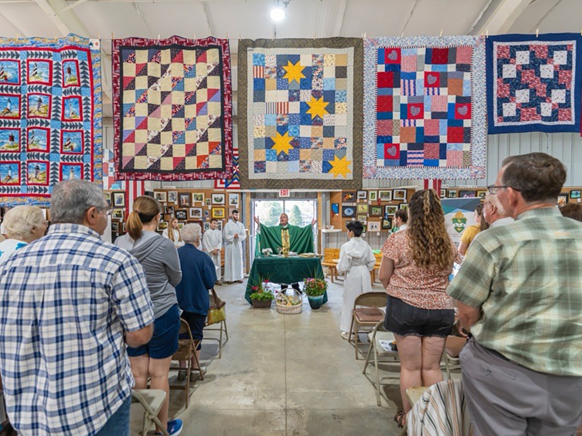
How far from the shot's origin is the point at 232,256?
8470 mm

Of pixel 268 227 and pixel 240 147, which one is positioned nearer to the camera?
pixel 240 147

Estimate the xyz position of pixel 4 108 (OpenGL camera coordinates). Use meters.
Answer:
(-2.19, 0.84, -2.46)

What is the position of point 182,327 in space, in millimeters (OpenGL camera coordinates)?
(-972, -986, -2867)

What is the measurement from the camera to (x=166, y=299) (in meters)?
2.23

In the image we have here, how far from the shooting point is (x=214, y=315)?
3.87 meters

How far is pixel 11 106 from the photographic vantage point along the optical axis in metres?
2.47

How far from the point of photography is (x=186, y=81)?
102 inches

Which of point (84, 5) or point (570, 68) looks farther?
point (84, 5)

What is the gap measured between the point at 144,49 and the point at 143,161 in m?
0.89

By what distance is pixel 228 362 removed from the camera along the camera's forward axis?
371cm

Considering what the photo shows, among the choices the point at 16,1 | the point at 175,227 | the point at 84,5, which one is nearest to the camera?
the point at 16,1

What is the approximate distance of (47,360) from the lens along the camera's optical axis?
1098 millimetres

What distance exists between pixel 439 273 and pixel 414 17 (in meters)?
3.32

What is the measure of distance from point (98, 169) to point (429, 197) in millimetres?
2473

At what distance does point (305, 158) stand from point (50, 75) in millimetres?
2077

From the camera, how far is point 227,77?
2603 millimetres

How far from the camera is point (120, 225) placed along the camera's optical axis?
790 centimetres

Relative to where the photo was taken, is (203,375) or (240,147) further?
(203,375)

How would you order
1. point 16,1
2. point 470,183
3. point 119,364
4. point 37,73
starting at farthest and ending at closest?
point 470,183 → point 16,1 → point 37,73 → point 119,364

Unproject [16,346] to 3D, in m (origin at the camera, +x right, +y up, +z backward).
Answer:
(-0.96, -0.45, -1.10)

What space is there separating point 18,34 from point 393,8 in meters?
4.74

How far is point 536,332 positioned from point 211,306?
3.47 meters
